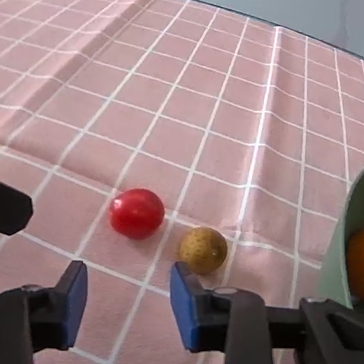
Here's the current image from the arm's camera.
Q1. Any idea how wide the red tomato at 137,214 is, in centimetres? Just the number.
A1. 2.8

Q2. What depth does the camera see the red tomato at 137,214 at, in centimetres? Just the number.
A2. 21.3

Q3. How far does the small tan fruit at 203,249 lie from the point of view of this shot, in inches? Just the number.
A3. 7.8

